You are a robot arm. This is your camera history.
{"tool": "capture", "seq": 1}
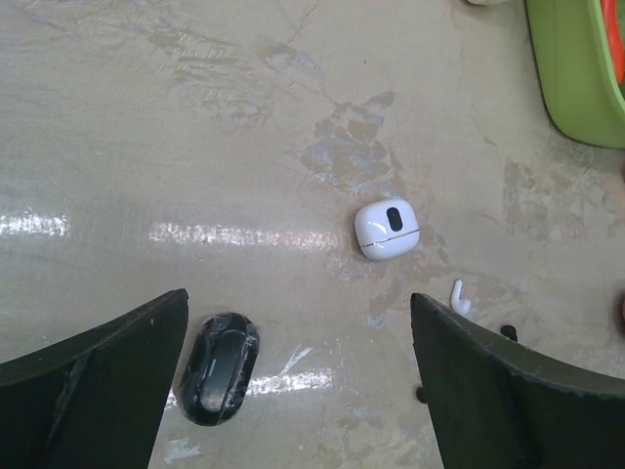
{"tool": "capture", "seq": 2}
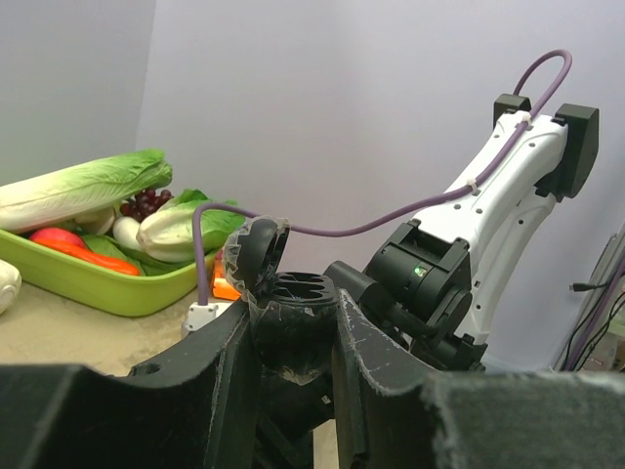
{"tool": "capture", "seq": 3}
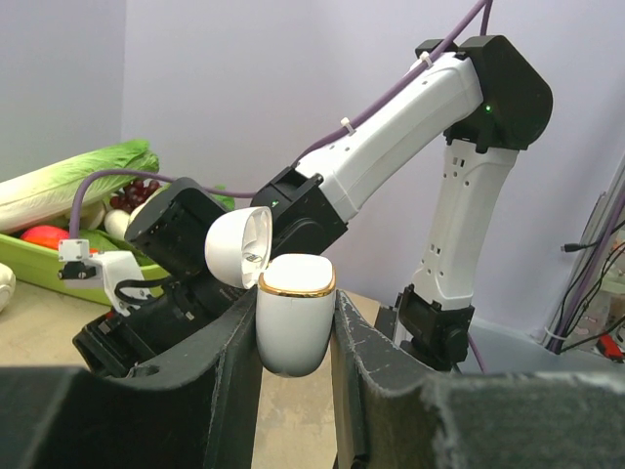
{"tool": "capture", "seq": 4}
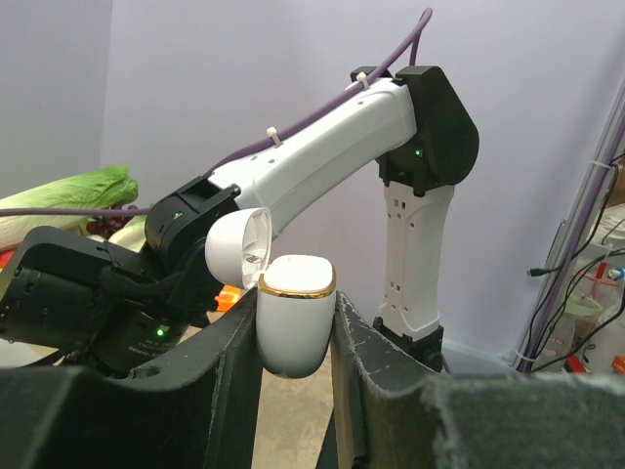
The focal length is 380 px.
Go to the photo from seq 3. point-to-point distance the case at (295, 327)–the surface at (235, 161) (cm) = 79
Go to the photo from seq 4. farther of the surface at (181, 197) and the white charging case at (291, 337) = surface at (181, 197)
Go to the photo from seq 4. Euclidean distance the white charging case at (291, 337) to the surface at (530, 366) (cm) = 80
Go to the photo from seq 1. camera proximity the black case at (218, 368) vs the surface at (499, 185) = black case at (218, 368)
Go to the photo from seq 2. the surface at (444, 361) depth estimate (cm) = 45
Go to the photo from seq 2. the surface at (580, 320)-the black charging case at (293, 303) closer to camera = black charging case at (293, 303)
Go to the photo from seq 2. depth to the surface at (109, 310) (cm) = 54
